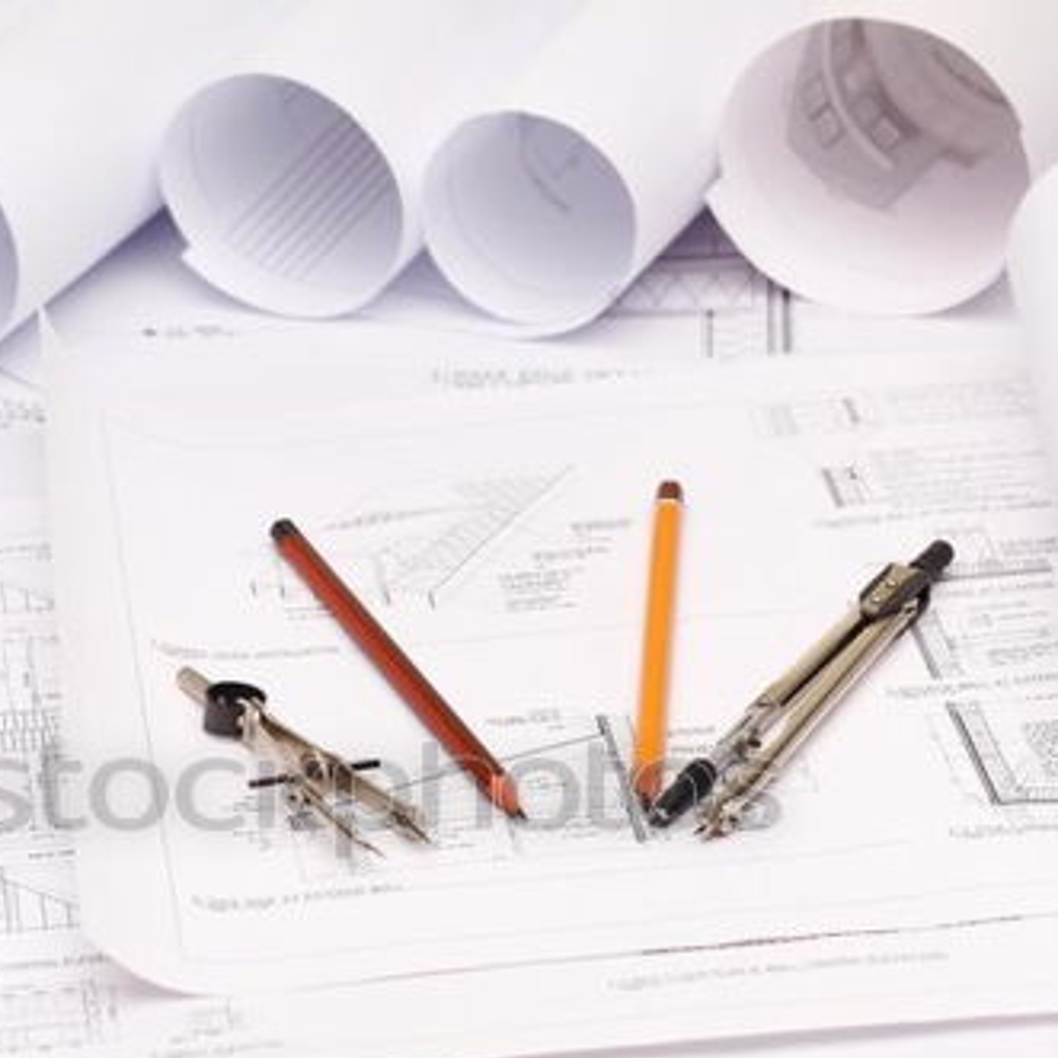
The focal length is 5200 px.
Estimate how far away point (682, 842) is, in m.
1.55
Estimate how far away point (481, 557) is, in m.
1.67
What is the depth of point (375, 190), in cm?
186.9
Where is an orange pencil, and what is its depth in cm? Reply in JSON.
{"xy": [656, 644], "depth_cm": 161.6}
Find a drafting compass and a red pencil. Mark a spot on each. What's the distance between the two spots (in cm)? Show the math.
Drafting compass: at (800, 701), depth: about 159.2 cm
Red pencil: at (397, 669), depth: about 160.9 cm
Gap in the image plane: about 12.3 cm
Depth gap = 160.9 - 159.2 = 1.7 cm
Distance = sqrt(gap in the image plane^2 + depth gap^2) = sqrt(12.3^2 + 1.7^2) = 12.4 cm
